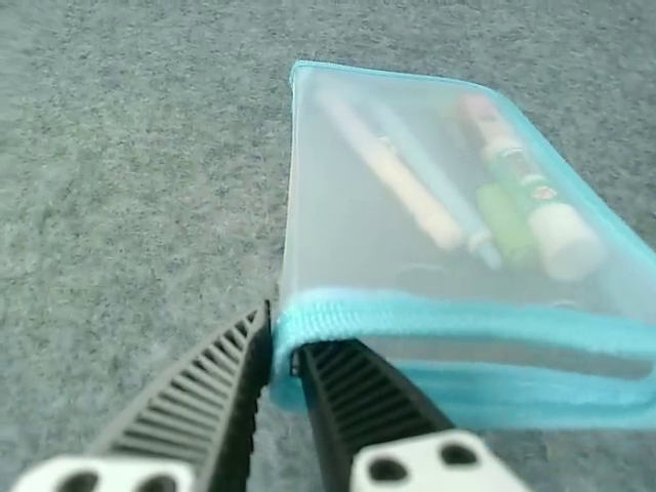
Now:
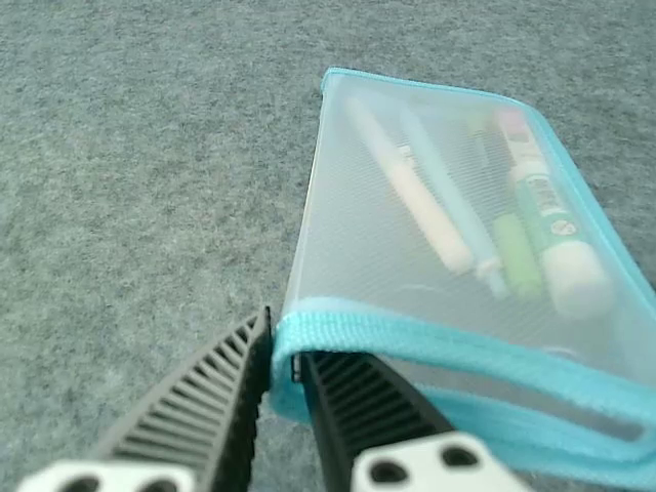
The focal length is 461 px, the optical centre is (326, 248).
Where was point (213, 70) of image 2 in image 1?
[274, 61]
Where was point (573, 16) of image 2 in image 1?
[638, 43]
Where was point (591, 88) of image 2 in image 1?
[652, 117]
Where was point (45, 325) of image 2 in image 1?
[96, 292]
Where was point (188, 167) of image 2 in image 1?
[243, 154]
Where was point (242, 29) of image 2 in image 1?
[305, 23]
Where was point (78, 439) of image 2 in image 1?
[120, 406]
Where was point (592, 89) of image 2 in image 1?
out of view
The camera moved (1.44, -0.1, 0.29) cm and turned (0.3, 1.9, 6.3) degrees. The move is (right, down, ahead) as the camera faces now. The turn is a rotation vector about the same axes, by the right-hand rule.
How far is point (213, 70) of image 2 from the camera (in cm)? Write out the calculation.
Match in image 1: (274, 61)
Lens distortion: small
Without the rotation = (274, 61) rotated by (-0.3, -1.9, -6.3) degrees = (238, 71)
Parallax in x = 238 − 213 = 25 px
Pixels from centre = 238 − 326 = -88 px
Depth = (focal length × move right − pixels from centre × move ahead) ÷ parallax = (461 × 1.44 − (-88) × 0.29) ÷ 25 = (663.84 − (-25.52)) ÷ 25 = 689.36 ÷ 25 = 27.6 cm
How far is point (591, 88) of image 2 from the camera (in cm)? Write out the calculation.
Match in image 1: (652, 117)
Lens distortion: small
Without the rotation = (652, 117) rotated by (-0.3, -1.9, -6.3) degrees = (613, 89)
Parallax in x = 613 − 591 = 22 px
Pixels from centre = 613 − 326 = 287 px
Depth = (focal length × move right − pixels from centre × move ahead) ÷ parallax = (461 × 1.44 − 287 × 0.29) ÷ 22 = (663.84 − 83.23) ÷ 22 = 580.61 ÷ 22 = 26.4 cm
